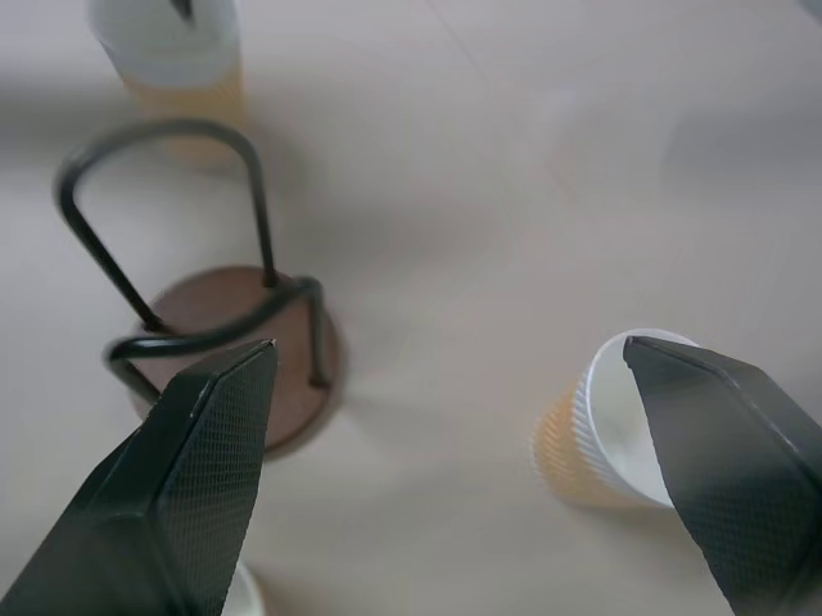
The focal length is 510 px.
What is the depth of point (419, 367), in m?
0.291
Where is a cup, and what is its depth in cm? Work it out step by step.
Pixel: (175, 63)
Opposite edges: (113, 64), (239, 64)
Span in the image = 239 - 113 = 126 px
Physical span ≈ 6.3 cm
Depth = focal length × physical span / span in the image = 510 × 6.3 / 126 = 25.5 cm
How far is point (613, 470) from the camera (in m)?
0.200
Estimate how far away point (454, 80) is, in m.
0.414
